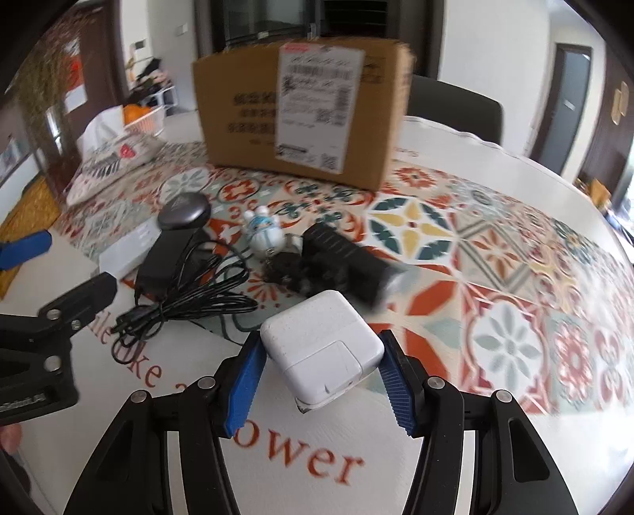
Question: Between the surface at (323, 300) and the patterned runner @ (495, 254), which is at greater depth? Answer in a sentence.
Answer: It would be the patterned runner @ (495, 254).

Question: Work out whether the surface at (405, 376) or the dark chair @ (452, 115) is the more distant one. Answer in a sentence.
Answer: The dark chair @ (452, 115) is more distant.

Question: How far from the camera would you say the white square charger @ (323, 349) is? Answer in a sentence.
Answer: I'd estimate 9.6 centimeters.

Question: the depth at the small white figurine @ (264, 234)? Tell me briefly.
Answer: About 16.5 centimeters.

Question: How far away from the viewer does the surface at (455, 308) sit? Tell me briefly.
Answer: Depth: 15.5 centimeters.

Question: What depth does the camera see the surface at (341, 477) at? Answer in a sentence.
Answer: It's roughly 9.2 centimeters from the lens.

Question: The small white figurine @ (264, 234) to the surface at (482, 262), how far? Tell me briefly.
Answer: Straight line: 18.4 centimeters.

